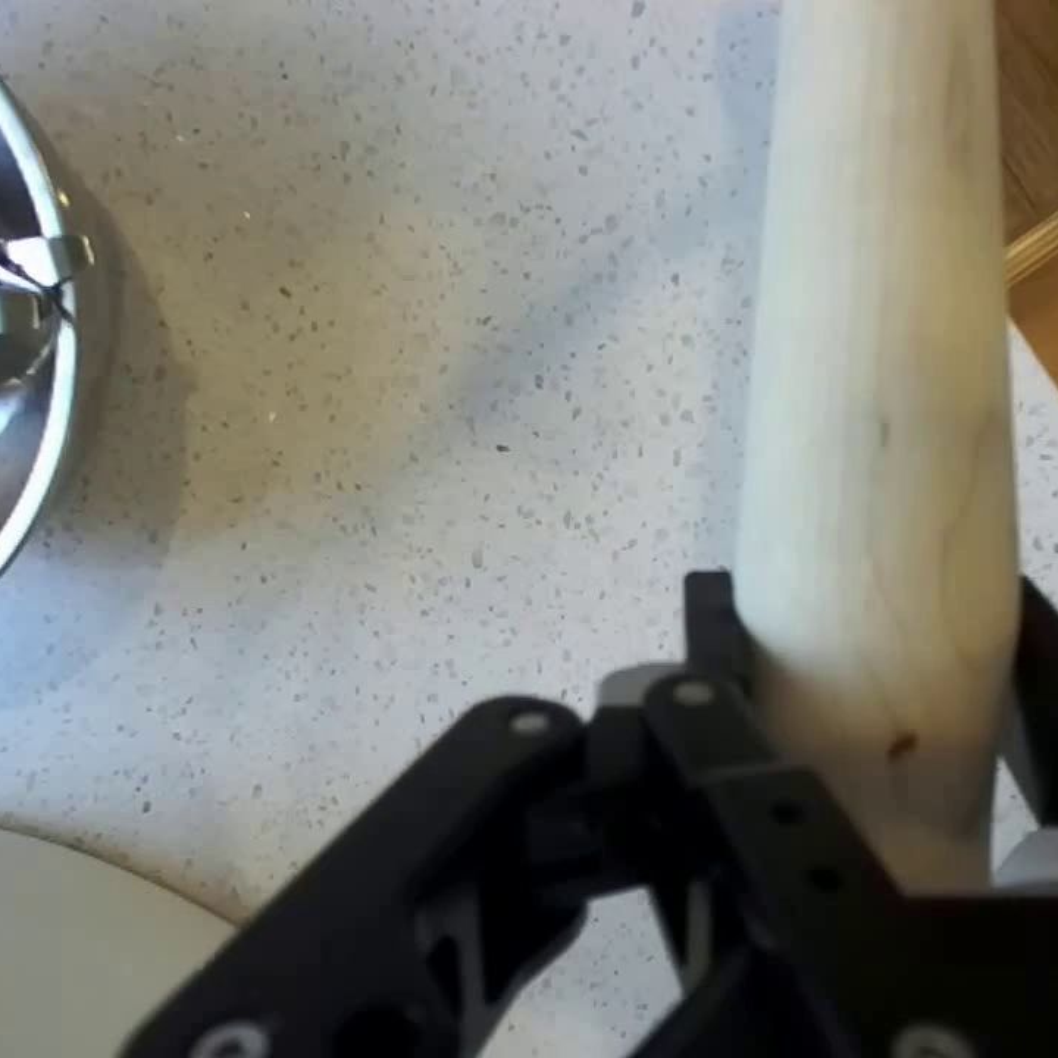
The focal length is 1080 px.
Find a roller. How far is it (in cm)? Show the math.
Location: (886, 293)
Edges: (744, 447), (1013, 447)
Size in the image = 1013 - 744 = 269 px
Actual size: about 4.0 cm
Depth = focal length * actual size / size in the image = 1080 * 4.0 / 269 = 16.1 cm
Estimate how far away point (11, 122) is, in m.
0.257
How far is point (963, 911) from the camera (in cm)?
9.4
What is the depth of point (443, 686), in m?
0.349
